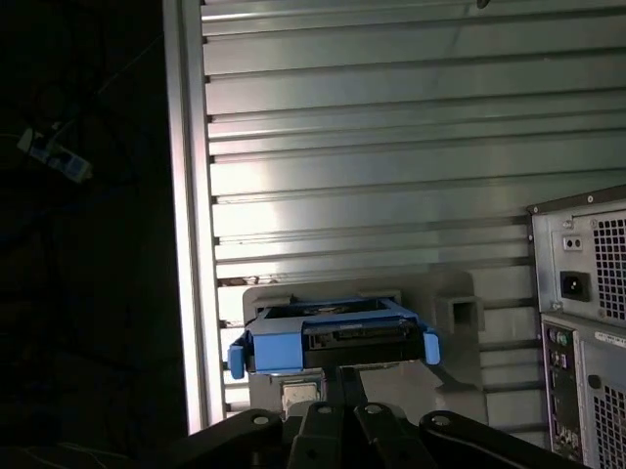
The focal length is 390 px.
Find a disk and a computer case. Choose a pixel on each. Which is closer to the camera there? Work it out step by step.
Disk: pixel (334, 337), depth ≈ 21.5 cm
Computer case: pixel (587, 322), depth ≈ 30.3 cm
Compare the depths: 21.5 < 30.3
Answer: disk
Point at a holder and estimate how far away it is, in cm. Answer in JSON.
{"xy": [455, 313], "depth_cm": 34.7}
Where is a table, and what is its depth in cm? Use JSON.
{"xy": [373, 148], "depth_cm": 37.5}
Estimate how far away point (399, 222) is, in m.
0.372
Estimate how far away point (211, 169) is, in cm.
37.4
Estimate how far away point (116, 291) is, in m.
1.200
